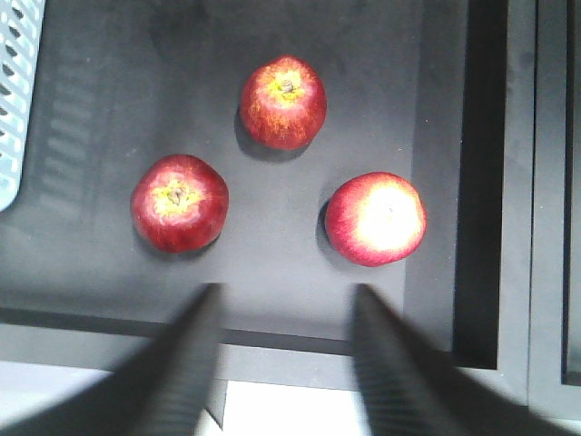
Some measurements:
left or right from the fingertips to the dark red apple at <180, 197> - left
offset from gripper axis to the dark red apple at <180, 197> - left: 77 mm, down: 40 mm
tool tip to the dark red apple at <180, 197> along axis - 202 mm
